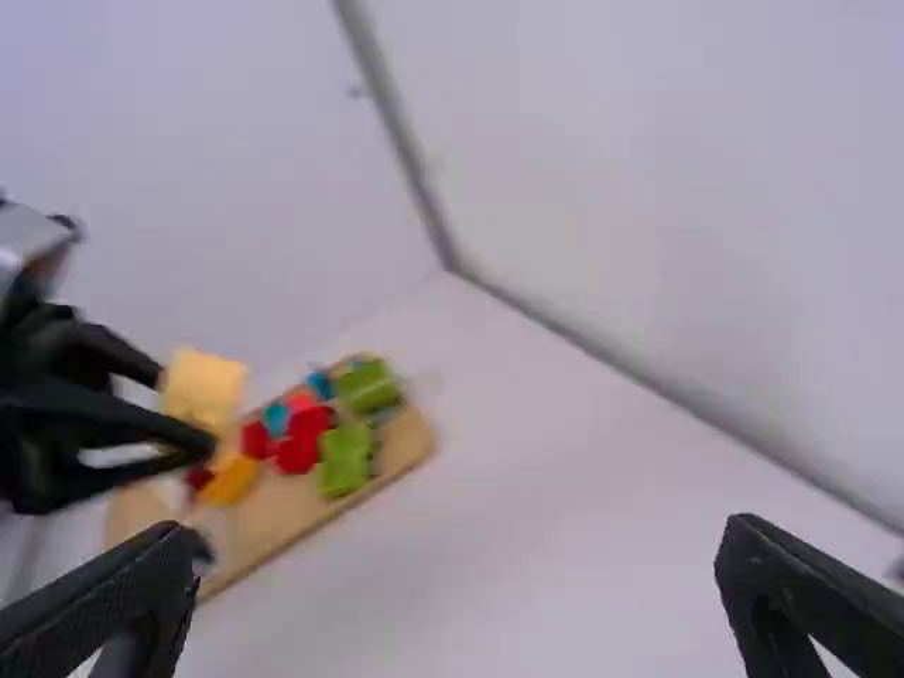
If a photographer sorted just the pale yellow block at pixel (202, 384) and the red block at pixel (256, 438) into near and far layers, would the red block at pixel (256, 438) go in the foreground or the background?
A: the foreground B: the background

B

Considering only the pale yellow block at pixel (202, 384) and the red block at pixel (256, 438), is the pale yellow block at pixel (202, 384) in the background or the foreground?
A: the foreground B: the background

A

